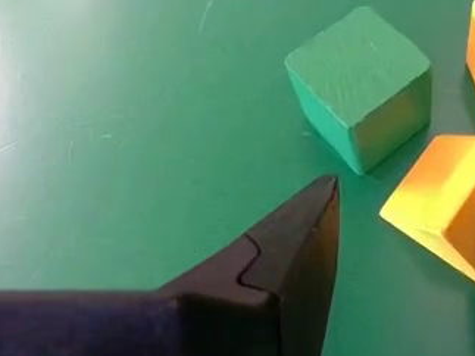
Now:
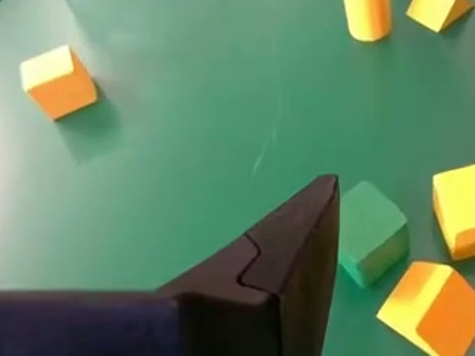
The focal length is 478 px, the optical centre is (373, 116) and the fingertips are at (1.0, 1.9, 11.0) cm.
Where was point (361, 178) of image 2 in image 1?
[359, 4]
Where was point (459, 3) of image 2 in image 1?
out of view
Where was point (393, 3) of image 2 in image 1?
out of view
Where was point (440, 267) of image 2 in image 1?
out of view
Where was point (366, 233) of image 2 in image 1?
[364, 83]
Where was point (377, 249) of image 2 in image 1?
[381, 108]
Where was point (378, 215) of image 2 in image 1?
[383, 56]
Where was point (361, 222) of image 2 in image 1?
[355, 69]
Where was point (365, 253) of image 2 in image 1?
[362, 114]
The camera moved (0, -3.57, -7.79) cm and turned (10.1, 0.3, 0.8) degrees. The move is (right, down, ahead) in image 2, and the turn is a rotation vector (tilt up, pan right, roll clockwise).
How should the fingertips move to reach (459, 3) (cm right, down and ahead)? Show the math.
Same point in image 1: out of view, so can't triangulate
Depth by eye ≈ 32.5 cm
Right of the camera = (x − centre x) × depth / focal length = (459 − 373) × 32.5 / 478 = 5.8 cm
Down from the camera = (y − centre y) × depth / focal length = (3 − 116) × 32.5 / 478 = -7.7 cm
From the fingertips = (right, down, depth) − fingertips = (5.8, -7.7, 32.5) − (1.0, 1.9, 11.0) = (4.8, -9.6, 21.5) cm
Between the fingers? no
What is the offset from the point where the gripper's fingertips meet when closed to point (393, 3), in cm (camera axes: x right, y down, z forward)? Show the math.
Same point in image 1: out of view, so can't triangulate
Depth by eye ≈ 35.0 cm
Right of the camera = (x − centre x) × depth / focal length = (393 − 373) × 35.0 / 478 = 1.5 cm
Down from the camera = (y − centre y) × depth / focal length = (3 − 116) × 35.0 / 478 = -8.3 cm
From the fingertips = (right, down, depth) − fingertips = (1.5, -8.3, 35.0) − (1.0, 1.9, 11.0) = (0.5, -10.2, 24.0) cm
Between the fingers? no
